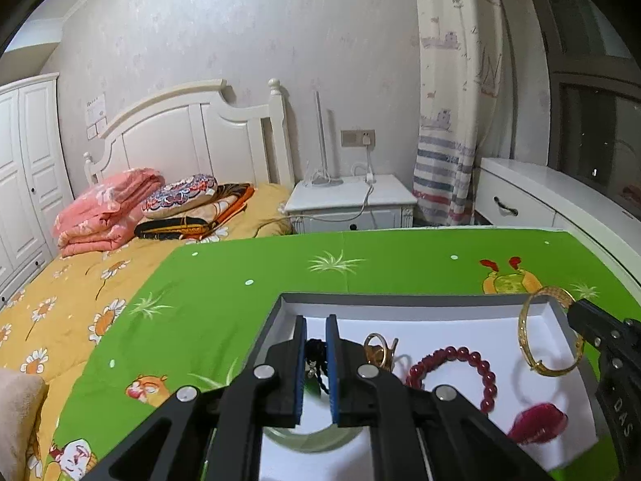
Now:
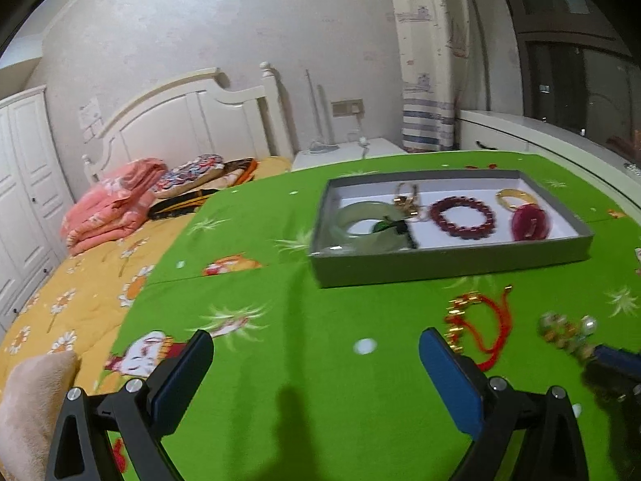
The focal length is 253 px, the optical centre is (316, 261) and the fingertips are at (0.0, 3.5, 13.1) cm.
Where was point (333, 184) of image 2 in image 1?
[287, 299]
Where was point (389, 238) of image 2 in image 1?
[329, 436]
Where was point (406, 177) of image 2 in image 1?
[390, 303]
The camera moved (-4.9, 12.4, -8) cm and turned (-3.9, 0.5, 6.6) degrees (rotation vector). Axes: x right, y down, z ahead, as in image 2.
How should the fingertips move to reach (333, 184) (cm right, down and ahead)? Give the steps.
In image 1: (287, 299)
Lens distortion: small
Without the rotation = (287, 299) rotated by (3.9, -0.5, -6.6) degrees = (289, 285)
Disparity in y = 285 − 184 = 101 px
Pixels from centre = 285 − 261 = 24 px
Depth = (focal length × move down − pixels from centre × move ahead) ÷ disparity = (253 × 12.4 − 24 × (-8)) ÷ 101 = (3137.2 − (-192)) ÷ 101 = 3329.2 ÷ 101 = 33.0 cm
Right of the camera ≈ 2.3 cm
Down from the camera ≈ -10.4 cm
From the fingertips = (right, down, depth) − fingertips = (2.3, -10.4, 33.0) − (0.0, 3.5, 13.1) = (2.3, -13.9, 19.9) cm
Would the fingertips close on that exact spot? no
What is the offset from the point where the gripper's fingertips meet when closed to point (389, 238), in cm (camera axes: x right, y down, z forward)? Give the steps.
In image 1: (329, 436)
Lens distortion: too large to triangulate
Estimated depth ≈ 21.7 cm
Right of the camera = (x − centre x) × depth ÷ focal length = (389 − 316) × 21.7 ÷ 253 = 6.3 cm
Down from the camera = (y − centre y) × depth ÷ focal length = (238 − 261) × 21.7 ÷ 253 = -2.0 cm
From the fingertips = (right, down, depth) − fingertips = (6.3, -2.0, 21.7) − (0.0, 3.5, 13.1) = (6.3, -5.5, 8.6) cm
Would the fingertips close on that exact spot? no
